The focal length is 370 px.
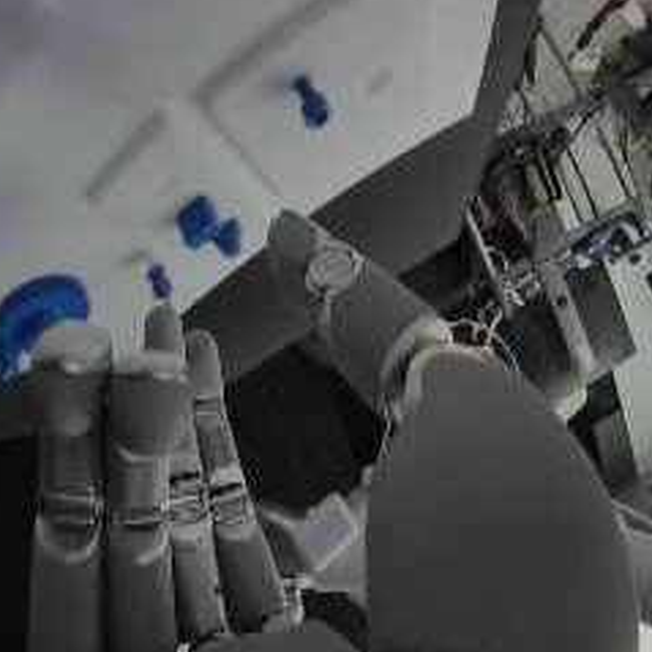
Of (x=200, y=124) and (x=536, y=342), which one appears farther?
(x=536, y=342)

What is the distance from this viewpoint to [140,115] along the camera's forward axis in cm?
13.8

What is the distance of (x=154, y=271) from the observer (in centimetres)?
21.6

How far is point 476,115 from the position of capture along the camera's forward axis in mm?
290

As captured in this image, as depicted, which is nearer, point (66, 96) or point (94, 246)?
point (66, 96)

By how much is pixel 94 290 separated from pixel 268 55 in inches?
6.52

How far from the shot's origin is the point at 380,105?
217 mm

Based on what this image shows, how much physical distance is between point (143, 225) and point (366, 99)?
142mm

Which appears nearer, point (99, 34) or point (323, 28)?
point (99, 34)

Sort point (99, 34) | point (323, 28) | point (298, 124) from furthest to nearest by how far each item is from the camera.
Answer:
point (298, 124), point (323, 28), point (99, 34)

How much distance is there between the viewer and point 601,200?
2.53 m

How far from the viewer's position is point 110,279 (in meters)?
0.22

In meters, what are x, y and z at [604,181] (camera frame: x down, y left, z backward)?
(-1.030, -2.241, -2.478)

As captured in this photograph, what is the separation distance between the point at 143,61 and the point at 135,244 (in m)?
0.11

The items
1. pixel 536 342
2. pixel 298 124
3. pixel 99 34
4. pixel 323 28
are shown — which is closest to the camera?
pixel 99 34

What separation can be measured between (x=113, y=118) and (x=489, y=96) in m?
0.27

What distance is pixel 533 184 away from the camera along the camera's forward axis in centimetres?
126.4

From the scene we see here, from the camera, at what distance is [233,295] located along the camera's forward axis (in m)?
0.38

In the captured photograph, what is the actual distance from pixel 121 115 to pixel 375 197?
25.4cm

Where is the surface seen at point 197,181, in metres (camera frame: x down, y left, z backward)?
(-0.067, 0.070, -0.194)

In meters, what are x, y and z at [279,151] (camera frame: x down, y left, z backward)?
(-0.083, 0.026, -0.210)

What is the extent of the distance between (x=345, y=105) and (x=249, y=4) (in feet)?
0.28

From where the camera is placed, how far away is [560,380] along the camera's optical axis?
1.22 meters
